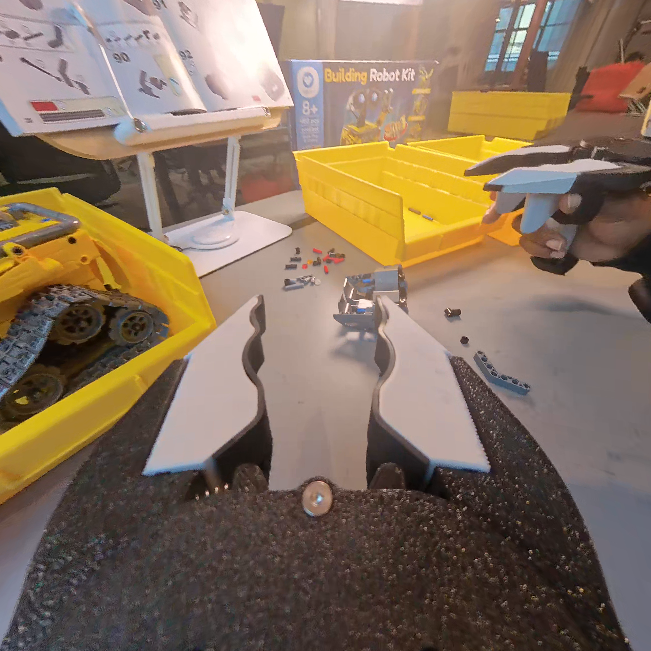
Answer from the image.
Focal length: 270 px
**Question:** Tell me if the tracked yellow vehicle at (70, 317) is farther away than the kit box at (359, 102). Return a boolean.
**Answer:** false

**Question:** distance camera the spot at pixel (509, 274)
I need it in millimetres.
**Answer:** 373mm

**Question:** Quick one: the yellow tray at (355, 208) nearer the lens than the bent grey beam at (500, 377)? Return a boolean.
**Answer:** false

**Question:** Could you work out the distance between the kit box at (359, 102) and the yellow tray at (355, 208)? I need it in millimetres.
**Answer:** 355mm

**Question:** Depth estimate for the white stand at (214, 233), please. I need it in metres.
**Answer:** 0.438m

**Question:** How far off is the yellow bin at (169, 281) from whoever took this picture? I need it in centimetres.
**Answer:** 22.6cm

